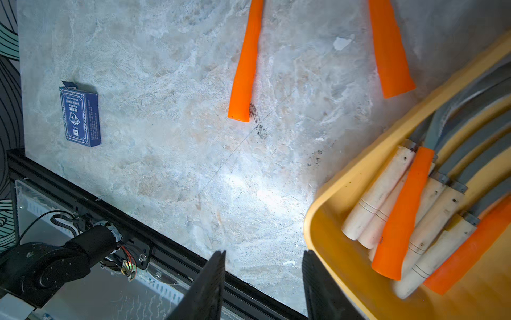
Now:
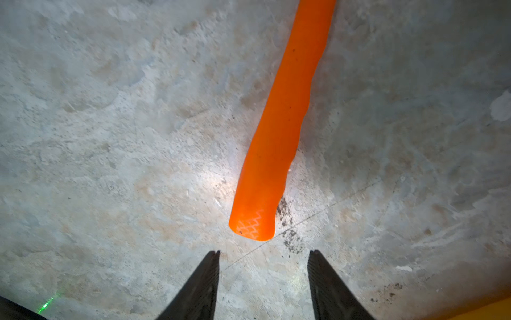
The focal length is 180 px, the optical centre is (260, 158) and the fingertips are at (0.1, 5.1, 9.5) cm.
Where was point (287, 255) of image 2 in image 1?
[259, 141]
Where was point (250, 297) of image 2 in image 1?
[243, 175]
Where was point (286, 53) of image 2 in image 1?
[246, 35]
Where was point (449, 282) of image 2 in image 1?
[344, 144]
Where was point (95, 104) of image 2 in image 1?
[169, 71]
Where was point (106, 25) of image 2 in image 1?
[177, 35]
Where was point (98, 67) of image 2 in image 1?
[172, 54]
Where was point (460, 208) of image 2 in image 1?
[336, 97]
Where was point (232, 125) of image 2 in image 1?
[228, 71]
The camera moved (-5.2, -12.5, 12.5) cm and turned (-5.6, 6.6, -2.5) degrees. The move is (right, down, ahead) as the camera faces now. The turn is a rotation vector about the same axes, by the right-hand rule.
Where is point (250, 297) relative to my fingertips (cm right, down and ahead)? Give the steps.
Match in image 1: (243, 175)
Lens distortion: small
Without the rotation = (243, 175) rotated by (5.6, -6.6, 2.5) degrees = (222, 156)
Parallax in y = 156 - 297 = -141 px
Pixels from centre = 156 - 158 = -2 px
Depth = (focal length * move down - pixels from centre * move ahead) / parallax = (180 * (-12.5) - (-2) * 12.5) / (-141) = (-2250 - (-25)) / (-141) = -2225 / (-141) = 15.8 cm
Right of the camera ~ -0.9 cm
Down from the camera ~ 11.5 cm
Offset = (right, down, depth) - fingertips = (-0.9, 11.5, 15.8) - (0.1, 5.1, 9.5) = (-1.0, 6.4, 6.3) cm
Would closing now pinch that exact spot? no
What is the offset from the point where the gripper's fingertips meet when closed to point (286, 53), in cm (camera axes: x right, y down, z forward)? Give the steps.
Match in image 1: (246, 35)
Lens distortion: small
Without the rotation = (246, 35) rotated by (5.6, -6.6, 2.5) degrees = (229, 4)
Parallax in x = 229 - 286 = -57 px
Pixels from centre = 229 - 260 = -31 px
Depth = (focal length * move right - pixels from centre * move ahead) / parallax = (180 * (-5.2) - (-31) * 12.5) / (-57) = (-936 - (-387.5)) / (-57) = -548.5 / (-57) = 9.6 cm
Right of the camera ~ 1.4 cm
Down from the camera ~ -5.2 cm
Offset = (right, down, depth) - fingertips = (1.4, -5.2, 9.6) - (0.1, 5.1, 9.5) = (1.3, -10.3, 0.1) cm
Would closing now pinch that exact spot? no
